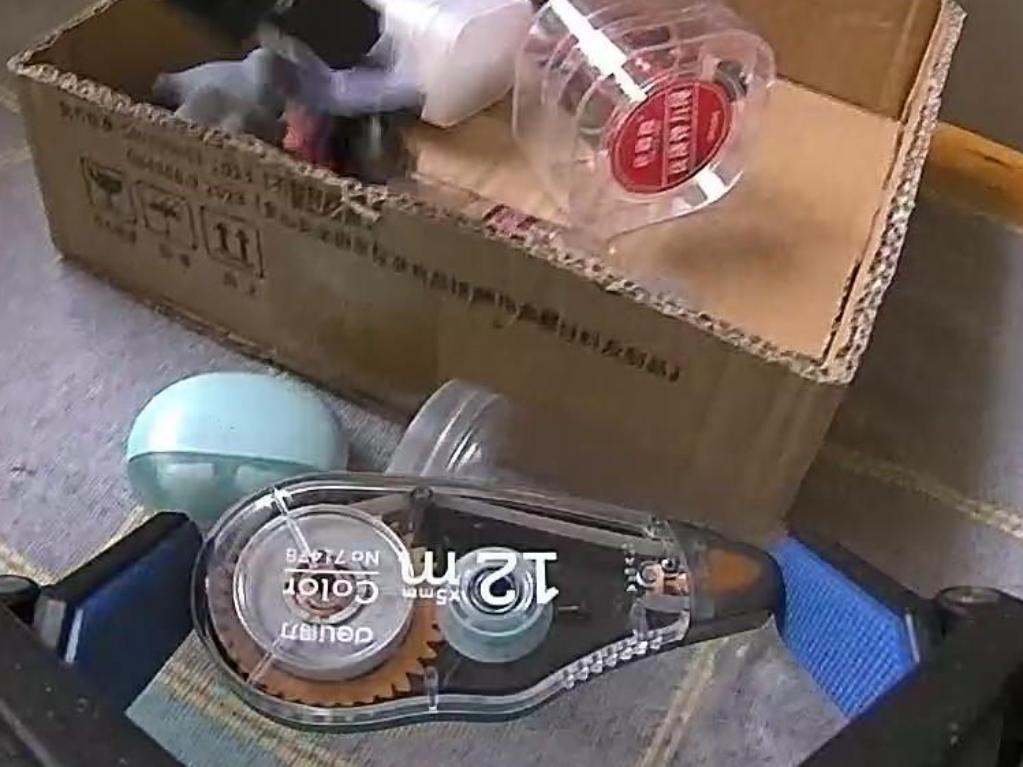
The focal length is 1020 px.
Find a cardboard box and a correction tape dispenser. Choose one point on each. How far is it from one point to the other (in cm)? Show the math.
Cardboard box: pixel (470, 303), depth ≈ 24.6 cm
Correction tape dispenser: pixel (451, 598), depth ≈ 12.8 cm
Gap in the image plane ≈ 3.8 cm
Depth gap = 24.6 - 12.8 = 11.8 cm
Distance = sqrt(gap in the image plane^2 + depth gap^2) = sqrt(3.8^2 + 11.8^2) = 12.4 cm
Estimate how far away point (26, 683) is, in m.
0.073
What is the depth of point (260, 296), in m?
0.285
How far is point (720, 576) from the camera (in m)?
0.133
